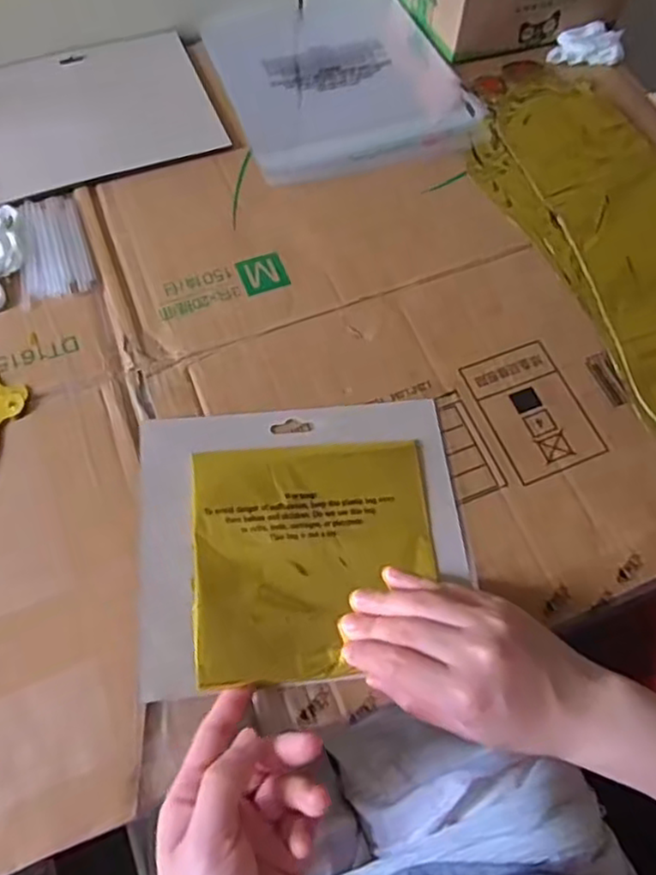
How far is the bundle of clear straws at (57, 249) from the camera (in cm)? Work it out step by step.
Edges: (45, 198), (64, 297)
True size: about 7.3 cm
Apparent size = sqrt((64 - 45)^2 + (297 - 198)^2) = 101 px
Focal length: about 670 px
Depth = focal length * true size / apparent size = 670 * 7.3 / 101 = 48.4 cm
